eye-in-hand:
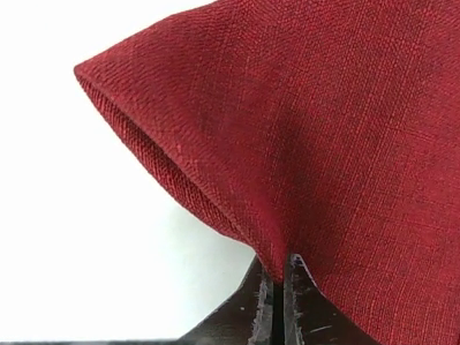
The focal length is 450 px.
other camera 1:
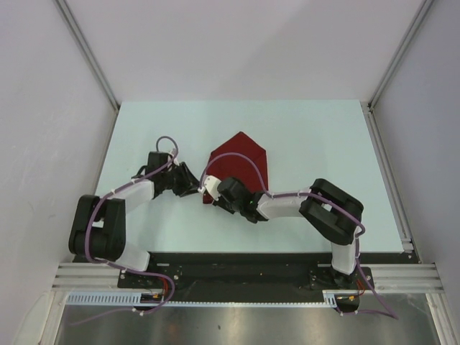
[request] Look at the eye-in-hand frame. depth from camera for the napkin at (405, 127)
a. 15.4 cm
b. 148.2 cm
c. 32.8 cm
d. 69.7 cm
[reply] a
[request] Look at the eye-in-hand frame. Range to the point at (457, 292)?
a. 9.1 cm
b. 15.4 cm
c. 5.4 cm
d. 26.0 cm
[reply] b
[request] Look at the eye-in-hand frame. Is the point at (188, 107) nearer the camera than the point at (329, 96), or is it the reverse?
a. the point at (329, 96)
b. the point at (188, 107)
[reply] b
